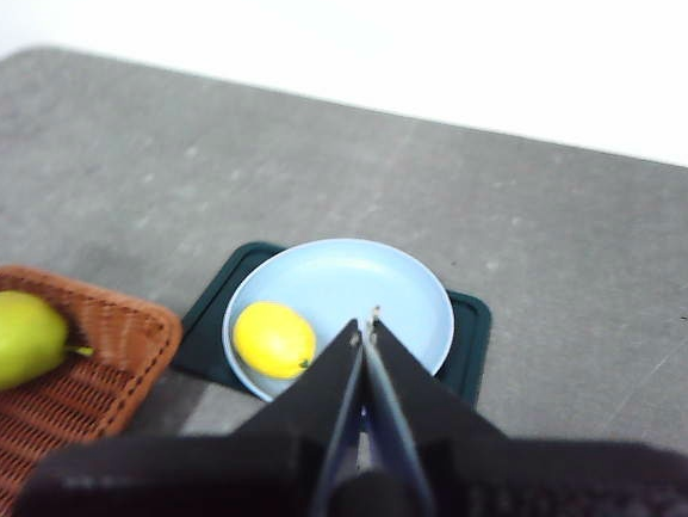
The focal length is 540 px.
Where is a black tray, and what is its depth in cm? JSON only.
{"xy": [469, 345], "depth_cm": 48.3}
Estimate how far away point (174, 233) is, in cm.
58.8
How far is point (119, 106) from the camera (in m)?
0.79
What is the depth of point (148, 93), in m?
0.82
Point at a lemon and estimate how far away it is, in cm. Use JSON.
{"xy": [273, 340], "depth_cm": 41.6}
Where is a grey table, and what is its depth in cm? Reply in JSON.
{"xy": [594, 244], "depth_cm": 60.0}
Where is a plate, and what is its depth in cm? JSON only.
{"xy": [379, 283], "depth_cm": 52.4}
